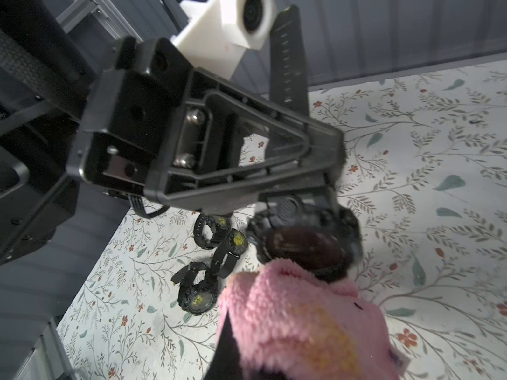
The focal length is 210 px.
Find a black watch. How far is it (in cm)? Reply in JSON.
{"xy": [232, 246], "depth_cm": 35.9}
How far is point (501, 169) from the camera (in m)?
0.257
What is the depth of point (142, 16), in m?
0.594
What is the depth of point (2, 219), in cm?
13.8
